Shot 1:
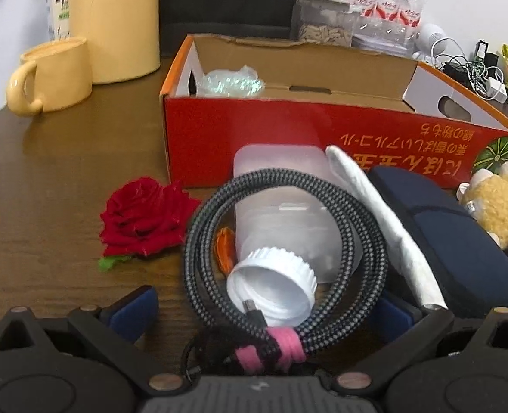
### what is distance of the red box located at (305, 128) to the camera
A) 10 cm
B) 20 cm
B

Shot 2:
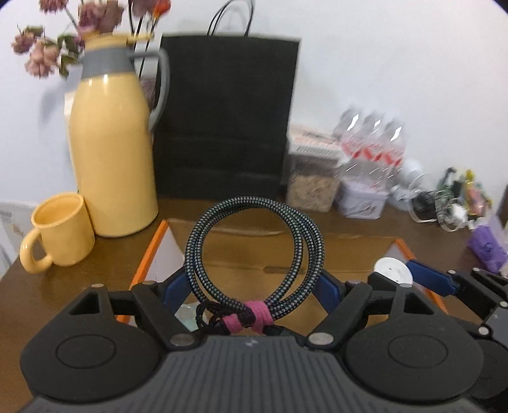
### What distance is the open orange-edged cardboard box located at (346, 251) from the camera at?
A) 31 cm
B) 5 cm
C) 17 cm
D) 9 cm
A

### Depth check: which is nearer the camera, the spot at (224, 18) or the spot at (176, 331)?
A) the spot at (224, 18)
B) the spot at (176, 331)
B

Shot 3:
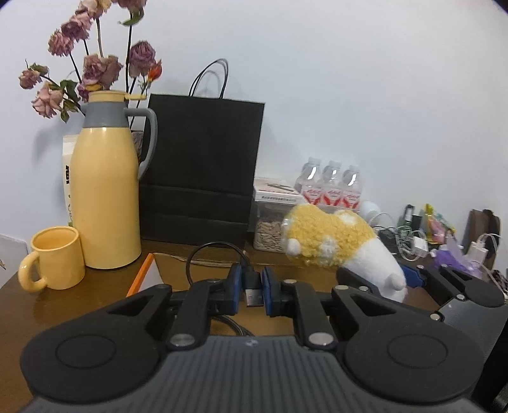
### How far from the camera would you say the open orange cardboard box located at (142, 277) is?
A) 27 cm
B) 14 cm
A

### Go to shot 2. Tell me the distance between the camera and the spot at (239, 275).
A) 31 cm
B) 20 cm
A

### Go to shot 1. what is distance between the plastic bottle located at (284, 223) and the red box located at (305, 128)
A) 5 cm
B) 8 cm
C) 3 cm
B

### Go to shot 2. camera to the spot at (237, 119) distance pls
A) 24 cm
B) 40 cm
B

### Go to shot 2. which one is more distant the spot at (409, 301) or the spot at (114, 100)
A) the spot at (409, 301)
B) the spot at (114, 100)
B

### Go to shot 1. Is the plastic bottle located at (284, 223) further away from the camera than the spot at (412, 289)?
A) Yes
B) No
A

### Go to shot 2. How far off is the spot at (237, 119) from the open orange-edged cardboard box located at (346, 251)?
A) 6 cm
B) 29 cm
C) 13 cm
B

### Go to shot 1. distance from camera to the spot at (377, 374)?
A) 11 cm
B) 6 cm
B

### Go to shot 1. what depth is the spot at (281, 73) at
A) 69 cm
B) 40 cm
B

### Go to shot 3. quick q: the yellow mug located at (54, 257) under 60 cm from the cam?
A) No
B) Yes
B

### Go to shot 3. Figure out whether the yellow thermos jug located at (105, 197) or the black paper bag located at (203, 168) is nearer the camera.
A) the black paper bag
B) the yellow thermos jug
B

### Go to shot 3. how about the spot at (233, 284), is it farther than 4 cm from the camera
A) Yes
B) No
A

